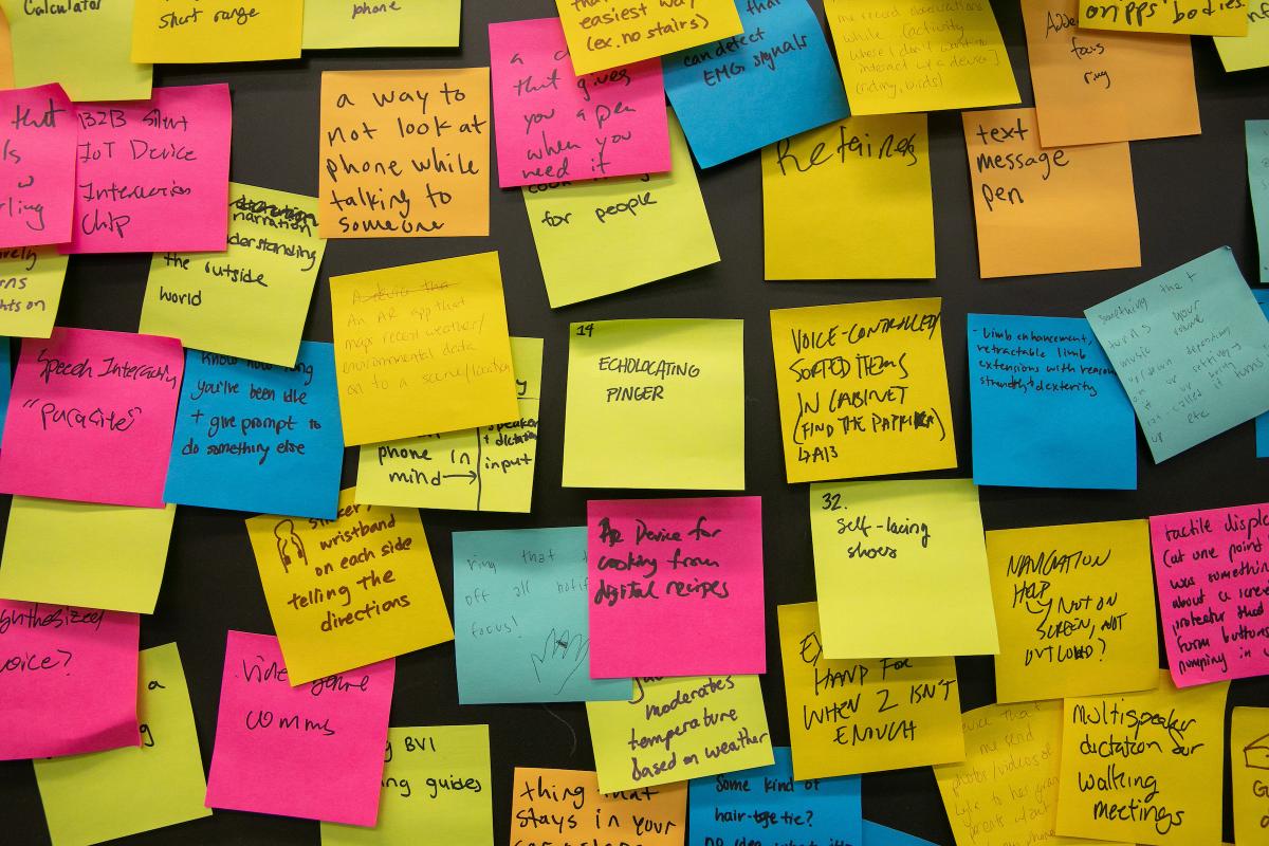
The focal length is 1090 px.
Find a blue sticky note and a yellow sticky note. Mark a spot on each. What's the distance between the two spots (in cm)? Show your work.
Blue sticky note: pixel (258, 435), depth ~ 47.6 cm
Yellow sticky note: pixel (348, 587), depth ~ 48.4 cm
Offset across the image ~ 7.7 cm
Depth offset = 48.4 - 47.6 = 0.8 cm
Distance = sqrt(offset across the image**2 + depth offset**2) = sqrt(7.7**2 + 0.8**2) = 7.7 cm
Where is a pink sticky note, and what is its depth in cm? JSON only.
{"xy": [298, 738], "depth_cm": 49.1}
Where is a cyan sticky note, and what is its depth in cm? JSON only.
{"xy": [525, 618], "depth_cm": 48.7}
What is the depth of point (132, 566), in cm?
48.1
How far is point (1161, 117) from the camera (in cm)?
48.0
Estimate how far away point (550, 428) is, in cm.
47.9
